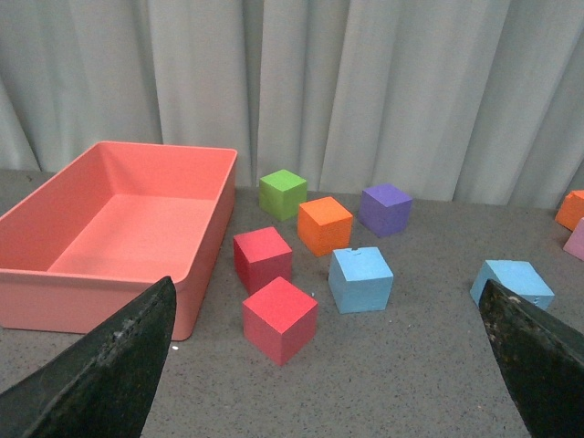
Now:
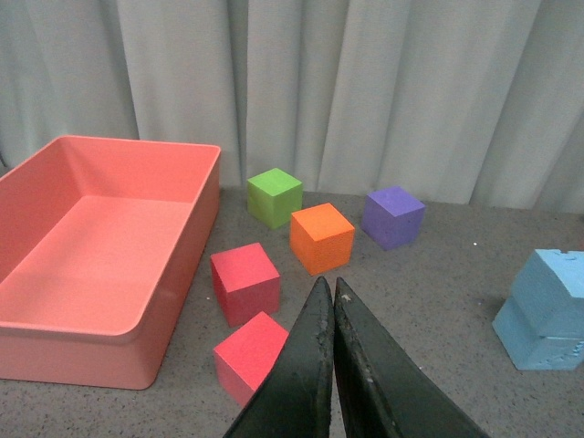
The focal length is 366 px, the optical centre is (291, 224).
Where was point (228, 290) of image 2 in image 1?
[250, 261]
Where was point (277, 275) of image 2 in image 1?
[290, 250]
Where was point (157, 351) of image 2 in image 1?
[194, 309]
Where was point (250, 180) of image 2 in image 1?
[262, 179]
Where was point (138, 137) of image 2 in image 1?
[163, 143]
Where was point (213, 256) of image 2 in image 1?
[236, 237]
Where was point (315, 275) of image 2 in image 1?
[319, 256]
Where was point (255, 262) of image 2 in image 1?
[271, 240]
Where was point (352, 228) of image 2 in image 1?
[351, 216]
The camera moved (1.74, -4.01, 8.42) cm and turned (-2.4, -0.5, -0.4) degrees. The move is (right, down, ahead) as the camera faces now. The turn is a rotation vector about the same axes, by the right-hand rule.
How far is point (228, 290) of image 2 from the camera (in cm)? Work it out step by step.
In image 1: (250, 261)
Lens distortion: small
With the camera's turn undone = (250, 261) rotated by (2.4, 0.5, 0.4) degrees = (253, 245)
Disparity in y = 245 - 290 = -45 px
Pixels from centre = 245 - 224 = 21 px
Depth = (focal length · move down - pixels from centre · move ahead) / disparity = (366 · (-4.01) - 21 · 8.42) / (-45) = (-1467.66 - 176.82) / (-45) = -1644.48 / (-45) = 36.5 cm
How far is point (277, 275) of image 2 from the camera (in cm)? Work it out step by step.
In image 1: (290, 250)
Lens distortion: small
With the camera's turn undone = (290, 250) rotated by (2.4, 0.5, 0.4) degrees = (293, 235)
Disparity in y = 235 - 275 = -40 px
Pixels from centre = 235 - 224 = 11 px
Depth = (focal length · move down - pixels from centre · move ahead) / disparity = (366 · (-4.01) - 11 · 8.42) / (-40) = (-1467.66 - 92.62) / (-40) = -1560.28 / (-40) = 39.0 cm
